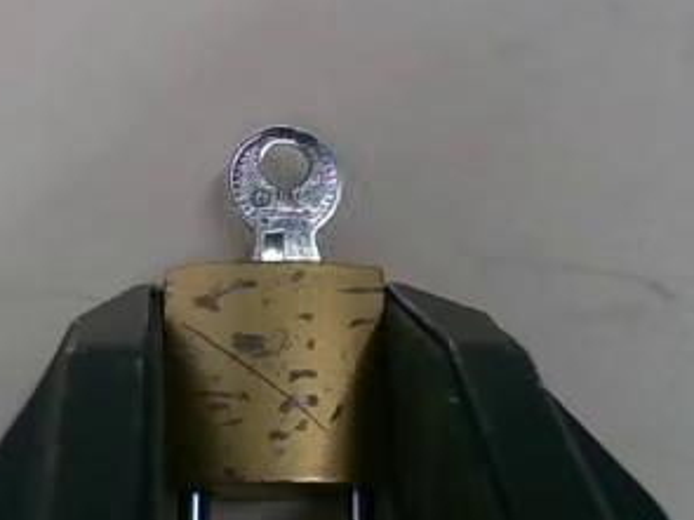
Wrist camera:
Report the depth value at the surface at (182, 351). 9.7 cm
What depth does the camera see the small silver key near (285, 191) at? 10.0 cm
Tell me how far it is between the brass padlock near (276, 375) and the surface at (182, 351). 1.0 cm
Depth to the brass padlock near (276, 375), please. 9.6 cm
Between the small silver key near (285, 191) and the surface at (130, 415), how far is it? 3.2 cm
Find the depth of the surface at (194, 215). 9.6 cm
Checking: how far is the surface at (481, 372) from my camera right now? 8.8 cm
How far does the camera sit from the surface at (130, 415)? 7.8 cm
